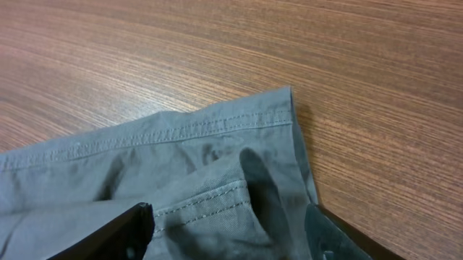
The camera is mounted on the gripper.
Query: Is the grey cloth near (211, 162) on the gripper's right or left side?
Result: left
Query: How much more forward travel do the fingers need to be level with the grey cloth near (211, 162) (centimetres)?
Result: 7.4
